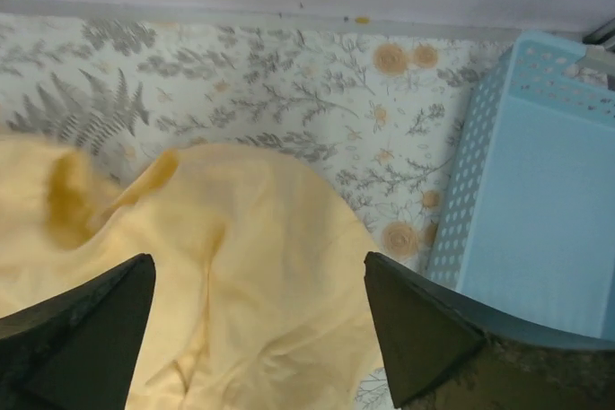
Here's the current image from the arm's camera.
Prompt: Which side of the image has the blue basket at <535, 251> in it, right or left?
Response: right

Prompt: Would rotating the camera to the left push the blue basket at <535, 251> further from the centre of view?
Response: yes

